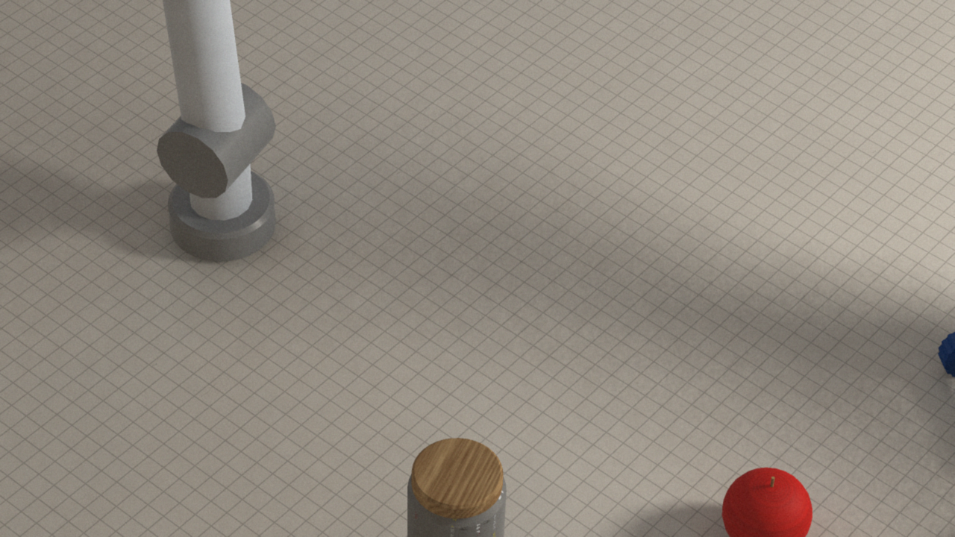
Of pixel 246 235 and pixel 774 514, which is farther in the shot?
pixel 246 235

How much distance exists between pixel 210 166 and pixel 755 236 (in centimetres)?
48.7

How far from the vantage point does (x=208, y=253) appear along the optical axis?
209.1 cm

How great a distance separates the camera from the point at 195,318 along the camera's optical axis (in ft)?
6.740

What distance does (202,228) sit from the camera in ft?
6.824

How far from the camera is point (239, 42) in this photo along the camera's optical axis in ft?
7.560

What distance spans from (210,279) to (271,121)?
148 millimetres

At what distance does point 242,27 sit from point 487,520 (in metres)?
0.738

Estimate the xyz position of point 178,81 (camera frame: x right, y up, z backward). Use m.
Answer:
(-0.246, 0.154, -1.991)

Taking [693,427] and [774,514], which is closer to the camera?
[774,514]

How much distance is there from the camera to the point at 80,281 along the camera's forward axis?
81.93 inches

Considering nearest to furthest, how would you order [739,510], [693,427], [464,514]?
1. [464,514]
2. [739,510]
3. [693,427]

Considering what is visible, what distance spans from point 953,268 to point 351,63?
0.595 metres

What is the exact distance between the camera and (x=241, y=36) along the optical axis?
2311 millimetres

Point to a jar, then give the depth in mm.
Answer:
(456, 491), 1747 mm

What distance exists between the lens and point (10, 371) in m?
2.007

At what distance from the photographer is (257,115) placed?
204.5cm

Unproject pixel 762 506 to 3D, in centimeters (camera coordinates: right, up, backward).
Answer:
(21.8, -18.2, -185.0)
